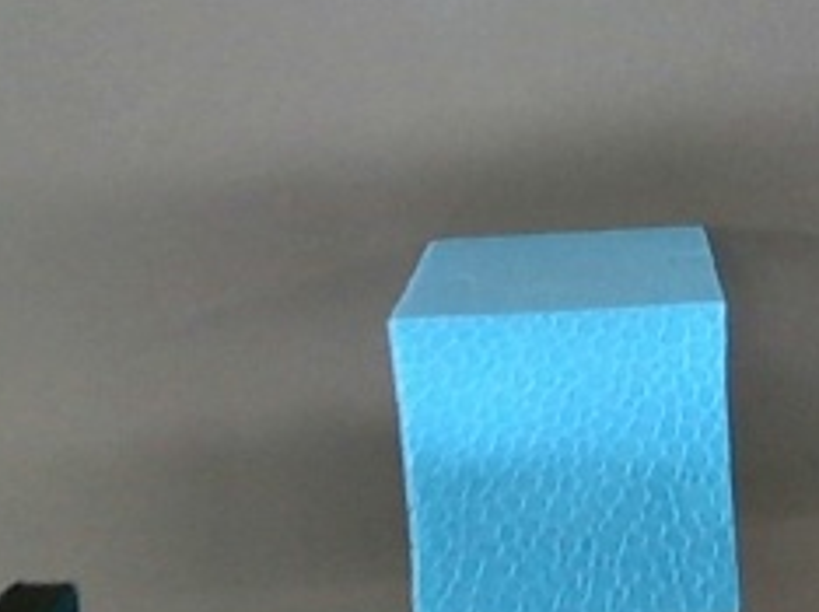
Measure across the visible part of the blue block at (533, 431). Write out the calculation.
Real size ≈ 5.0 cm
Edge pixels: (405, 438), (726, 423)
Size in the image = √((726 - 405)² + (438 - 423)²) = 321 px
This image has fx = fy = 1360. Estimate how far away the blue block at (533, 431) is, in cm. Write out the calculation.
Depth = focal length · real size / size in the image = 1360 · 5.0 / 321 = 21.2 cm
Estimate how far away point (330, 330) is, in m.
0.291
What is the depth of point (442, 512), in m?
0.212
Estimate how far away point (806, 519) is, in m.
0.296
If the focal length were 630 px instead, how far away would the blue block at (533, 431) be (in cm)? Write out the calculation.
Depth = focal length · real size / size in the image = 630 · 5.0 / 321 = 9.8 cm
